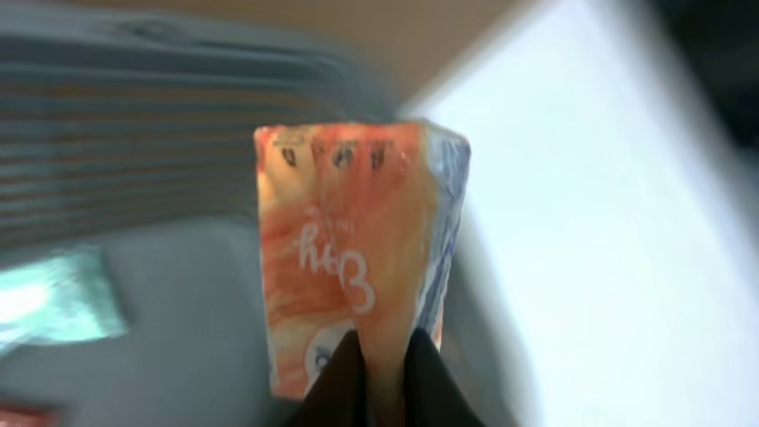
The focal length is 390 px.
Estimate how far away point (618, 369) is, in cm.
51.8
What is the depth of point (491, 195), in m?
0.626
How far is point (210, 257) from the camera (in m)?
0.390
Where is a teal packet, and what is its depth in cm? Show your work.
Pixel: (59, 310)
Endpoints: (49, 257), (63, 343)
Span in the image = sqrt((63 - 49)^2 + (343 - 257)^2) = 87 px
Actual span ≈ 7.1 cm
Distance = focal length * actual span / span in the image = 390 * 7.1 / 87 = 31.8 cm
